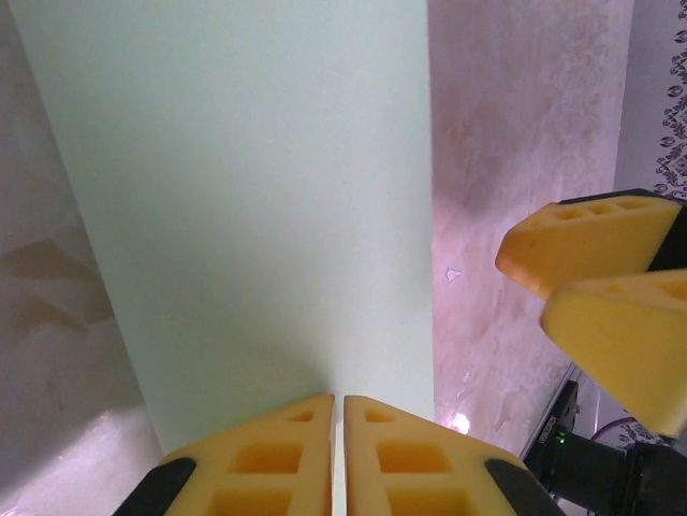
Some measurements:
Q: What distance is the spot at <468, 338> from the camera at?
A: Around 9.5 inches.
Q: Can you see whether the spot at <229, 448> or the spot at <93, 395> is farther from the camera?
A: The spot at <93, 395>.
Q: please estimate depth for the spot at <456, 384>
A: Around 9.4 inches.
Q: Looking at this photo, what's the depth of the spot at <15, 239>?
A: Around 3.0 inches.
